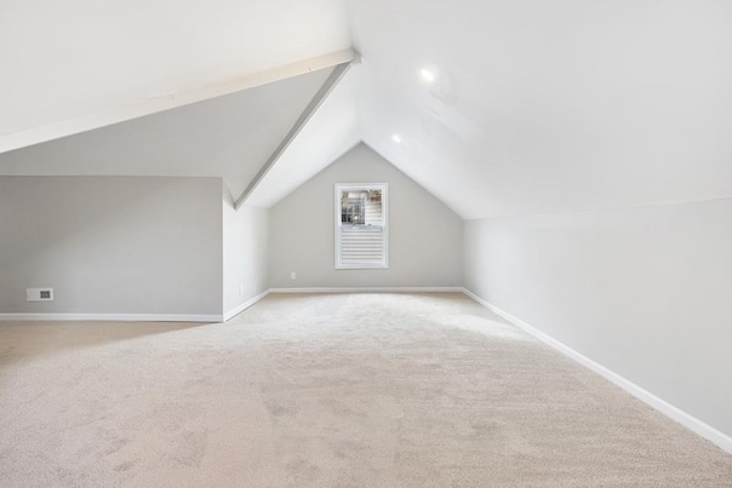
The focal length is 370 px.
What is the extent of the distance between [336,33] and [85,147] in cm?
276

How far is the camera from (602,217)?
2629 millimetres

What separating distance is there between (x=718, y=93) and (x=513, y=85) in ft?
3.13

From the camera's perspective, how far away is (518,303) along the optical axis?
4084 millimetres

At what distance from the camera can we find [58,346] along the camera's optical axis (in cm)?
336

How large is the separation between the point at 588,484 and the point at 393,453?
813mm

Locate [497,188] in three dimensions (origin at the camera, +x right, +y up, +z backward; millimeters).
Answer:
(1320, 561, -3690)

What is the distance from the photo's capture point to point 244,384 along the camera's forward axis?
2.54m

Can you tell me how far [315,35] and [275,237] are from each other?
4226 mm

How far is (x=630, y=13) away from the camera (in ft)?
4.24

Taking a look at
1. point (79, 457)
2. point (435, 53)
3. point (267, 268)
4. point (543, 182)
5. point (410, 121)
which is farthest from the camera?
point (267, 268)

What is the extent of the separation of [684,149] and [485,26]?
107 centimetres

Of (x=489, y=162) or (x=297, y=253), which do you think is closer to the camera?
(x=489, y=162)

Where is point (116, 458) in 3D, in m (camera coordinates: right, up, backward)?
(-1.14, -0.98, -1.73)

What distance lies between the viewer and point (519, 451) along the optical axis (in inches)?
68.9

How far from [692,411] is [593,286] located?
997 mm

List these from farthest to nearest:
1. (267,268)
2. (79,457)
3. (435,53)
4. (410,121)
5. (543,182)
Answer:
(267,268)
(410,121)
(543,182)
(435,53)
(79,457)

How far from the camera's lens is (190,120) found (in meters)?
3.21

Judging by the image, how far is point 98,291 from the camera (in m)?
4.28

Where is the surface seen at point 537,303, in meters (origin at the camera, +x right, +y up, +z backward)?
(1.68, -0.58, -3.62)

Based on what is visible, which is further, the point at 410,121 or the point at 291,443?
the point at 410,121

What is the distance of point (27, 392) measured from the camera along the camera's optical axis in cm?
241

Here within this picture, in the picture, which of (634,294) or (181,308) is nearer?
(634,294)
